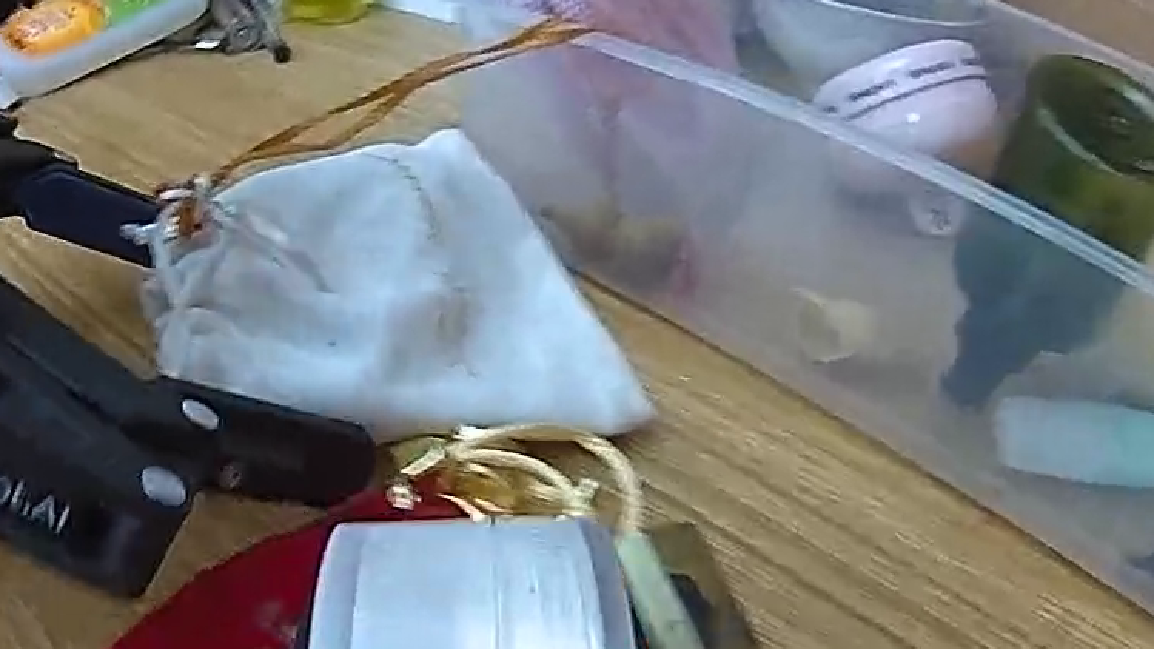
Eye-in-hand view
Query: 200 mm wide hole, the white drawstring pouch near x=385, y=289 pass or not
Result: Yes
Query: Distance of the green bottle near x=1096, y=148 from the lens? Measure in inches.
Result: Approx. 5.7 in
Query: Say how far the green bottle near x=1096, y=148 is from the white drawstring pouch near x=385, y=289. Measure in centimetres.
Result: Approx. 14.6 cm
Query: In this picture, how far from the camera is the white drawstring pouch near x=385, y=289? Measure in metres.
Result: Approx. 0.197 m
